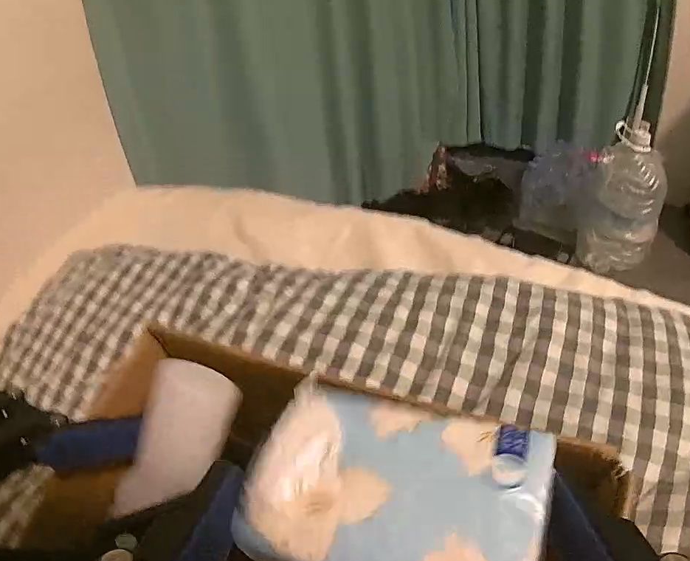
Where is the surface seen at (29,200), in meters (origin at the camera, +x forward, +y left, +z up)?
(0.573, 0.485, 0.141)

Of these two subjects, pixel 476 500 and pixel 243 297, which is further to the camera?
pixel 243 297

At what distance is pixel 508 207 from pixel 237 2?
116.8 cm

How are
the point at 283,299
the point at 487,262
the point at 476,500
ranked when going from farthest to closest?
the point at 487,262 > the point at 283,299 > the point at 476,500

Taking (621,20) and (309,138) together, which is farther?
(621,20)

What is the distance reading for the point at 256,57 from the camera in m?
0.960

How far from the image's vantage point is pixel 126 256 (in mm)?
460

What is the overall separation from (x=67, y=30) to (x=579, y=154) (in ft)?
5.268

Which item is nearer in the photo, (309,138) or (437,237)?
(437,237)

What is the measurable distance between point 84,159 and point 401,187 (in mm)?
1222

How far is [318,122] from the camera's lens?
4.029ft

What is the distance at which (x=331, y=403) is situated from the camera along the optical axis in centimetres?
11.2

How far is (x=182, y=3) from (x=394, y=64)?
83.5cm

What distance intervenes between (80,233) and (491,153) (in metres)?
1.771

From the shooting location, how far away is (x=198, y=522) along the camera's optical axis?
3.21 inches

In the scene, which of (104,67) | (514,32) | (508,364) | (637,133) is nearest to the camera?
(508,364)

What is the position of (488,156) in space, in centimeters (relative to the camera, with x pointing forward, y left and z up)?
(193.0, -62.3, 57.0)

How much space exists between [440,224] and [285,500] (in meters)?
1.490

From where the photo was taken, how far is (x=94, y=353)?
35.2 cm

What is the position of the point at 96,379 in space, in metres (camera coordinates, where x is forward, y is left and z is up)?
(0.329, 0.207, -0.073)

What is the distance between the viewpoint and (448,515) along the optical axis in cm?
8.8

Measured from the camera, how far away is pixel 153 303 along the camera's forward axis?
388mm

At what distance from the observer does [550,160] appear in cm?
148.9
